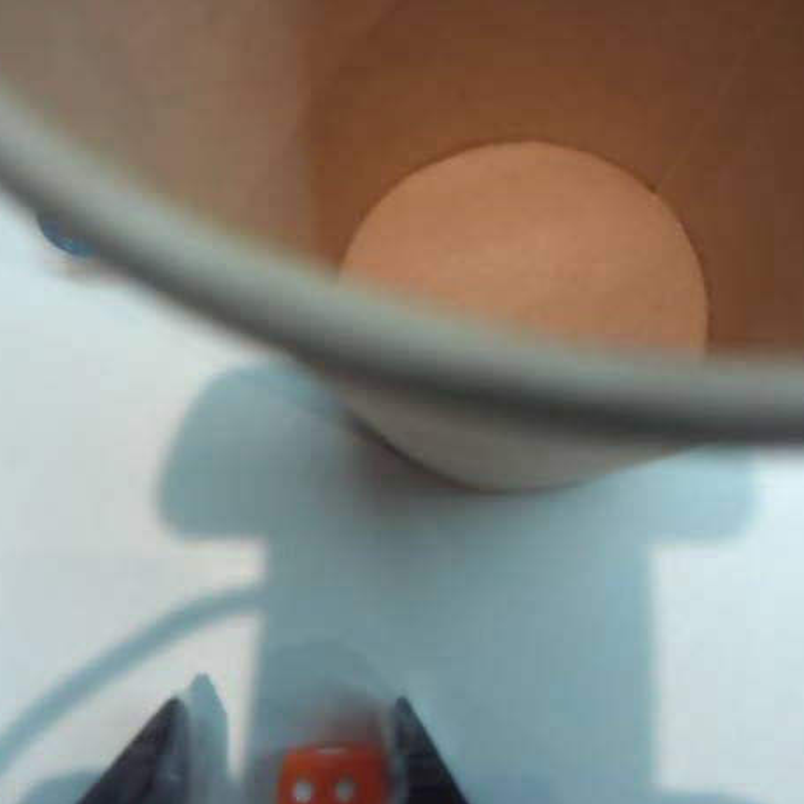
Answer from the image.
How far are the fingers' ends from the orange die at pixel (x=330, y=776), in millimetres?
10 millimetres
